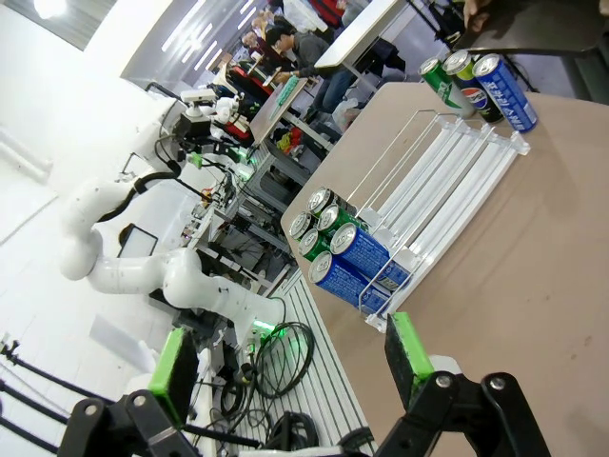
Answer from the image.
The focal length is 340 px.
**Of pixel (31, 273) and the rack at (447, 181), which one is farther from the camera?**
pixel (31, 273)

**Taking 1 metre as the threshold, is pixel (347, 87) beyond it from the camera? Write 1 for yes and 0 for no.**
1

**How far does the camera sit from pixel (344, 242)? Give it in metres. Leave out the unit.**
0.479

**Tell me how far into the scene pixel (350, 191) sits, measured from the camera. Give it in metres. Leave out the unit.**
0.859

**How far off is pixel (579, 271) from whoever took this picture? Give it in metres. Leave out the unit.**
0.304

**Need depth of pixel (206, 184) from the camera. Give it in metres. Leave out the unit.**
3.356

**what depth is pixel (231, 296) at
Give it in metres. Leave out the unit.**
1.004

